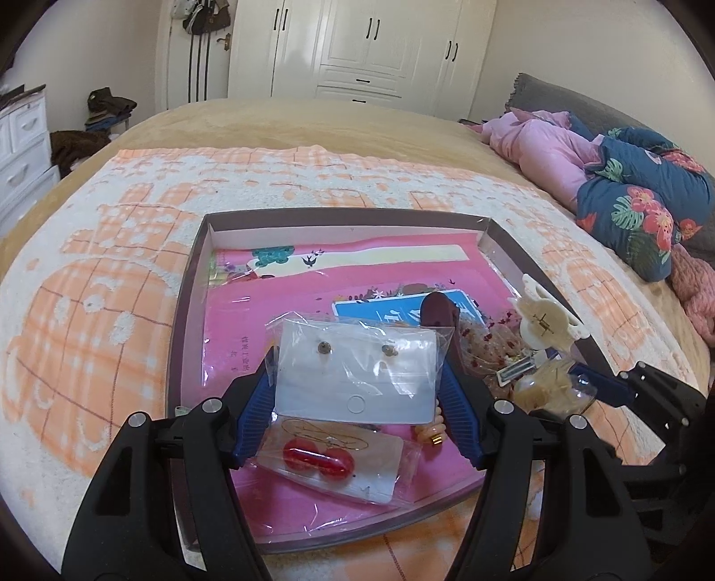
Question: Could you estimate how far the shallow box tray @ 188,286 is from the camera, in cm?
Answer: ~14.9 centimeters

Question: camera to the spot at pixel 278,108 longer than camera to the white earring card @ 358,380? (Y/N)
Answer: Y

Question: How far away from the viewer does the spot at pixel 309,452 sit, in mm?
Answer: ~108 millimeters

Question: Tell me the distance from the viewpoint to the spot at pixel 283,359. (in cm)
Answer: ~9.8 centimeters

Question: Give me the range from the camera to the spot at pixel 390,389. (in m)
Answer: ~0.098 meters

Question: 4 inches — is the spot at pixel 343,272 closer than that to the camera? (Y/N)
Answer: N

